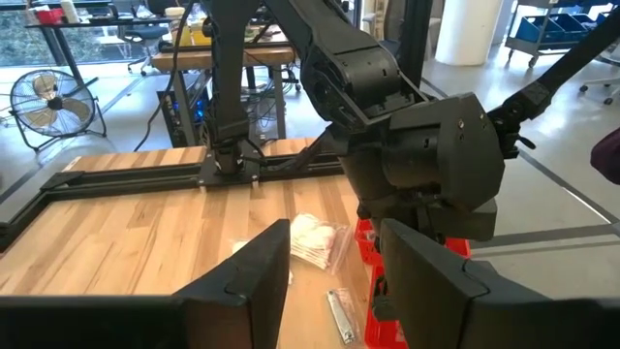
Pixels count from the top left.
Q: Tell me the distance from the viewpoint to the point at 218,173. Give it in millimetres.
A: The depth is 656 mm.
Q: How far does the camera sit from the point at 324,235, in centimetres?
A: About 49.9 cm from the camera.
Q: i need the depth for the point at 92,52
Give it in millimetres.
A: Its depth is about 3875 mm.
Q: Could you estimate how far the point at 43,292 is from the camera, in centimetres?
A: 44.7 cm, roughly.
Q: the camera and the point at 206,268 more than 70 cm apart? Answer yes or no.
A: No.
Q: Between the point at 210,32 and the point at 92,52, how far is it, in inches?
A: Roughly 177.6 in.
